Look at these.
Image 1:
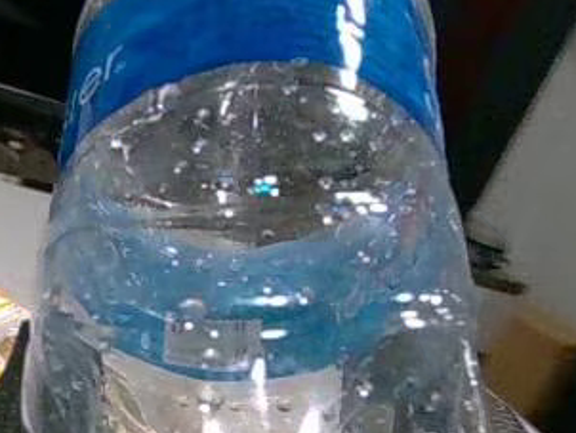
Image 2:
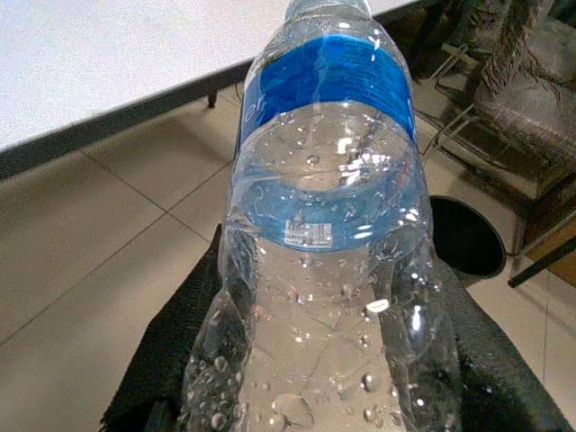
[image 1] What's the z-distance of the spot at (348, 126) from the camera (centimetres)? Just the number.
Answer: 8.0
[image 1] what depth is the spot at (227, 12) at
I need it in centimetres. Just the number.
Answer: 8.4
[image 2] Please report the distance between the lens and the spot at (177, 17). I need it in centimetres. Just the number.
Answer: 26.6
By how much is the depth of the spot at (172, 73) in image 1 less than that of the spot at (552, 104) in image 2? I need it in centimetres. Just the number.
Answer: 98.7
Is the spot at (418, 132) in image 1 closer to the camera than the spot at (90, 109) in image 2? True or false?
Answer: true
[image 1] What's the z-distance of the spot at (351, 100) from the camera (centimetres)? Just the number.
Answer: 8.1
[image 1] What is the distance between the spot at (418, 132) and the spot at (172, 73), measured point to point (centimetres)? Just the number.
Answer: 2.6
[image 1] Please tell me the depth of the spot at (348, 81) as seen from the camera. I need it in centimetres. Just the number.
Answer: 8.2
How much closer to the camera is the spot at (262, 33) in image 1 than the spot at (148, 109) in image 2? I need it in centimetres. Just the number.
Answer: 12.0
